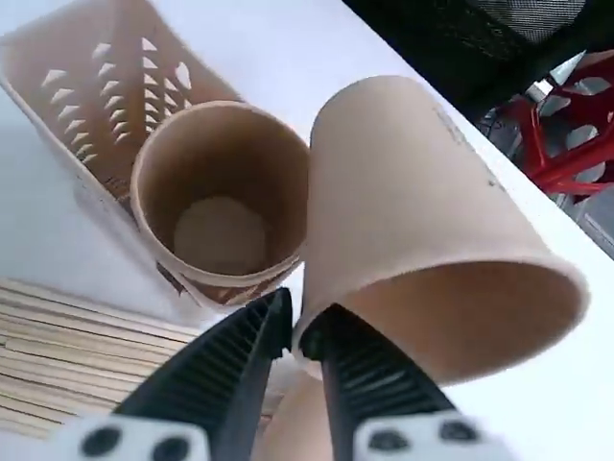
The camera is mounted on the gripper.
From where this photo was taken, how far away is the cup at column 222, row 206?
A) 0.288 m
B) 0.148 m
A)
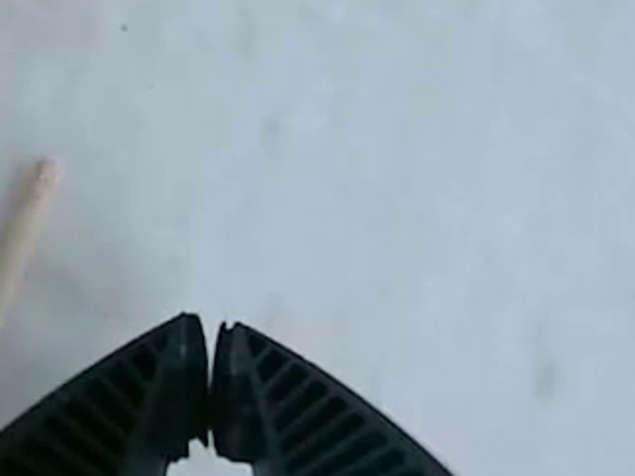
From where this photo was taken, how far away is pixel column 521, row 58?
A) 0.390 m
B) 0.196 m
B)
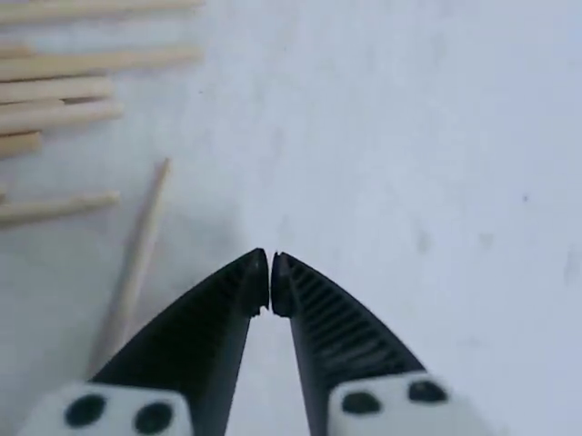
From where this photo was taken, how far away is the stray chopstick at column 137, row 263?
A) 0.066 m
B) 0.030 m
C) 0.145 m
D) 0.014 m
C)
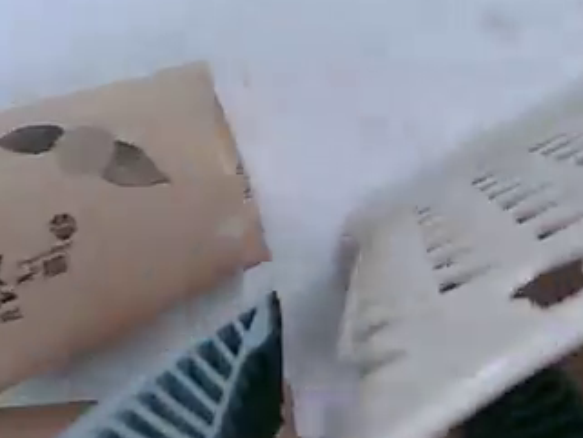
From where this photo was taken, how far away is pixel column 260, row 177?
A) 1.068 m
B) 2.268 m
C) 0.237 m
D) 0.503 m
C)
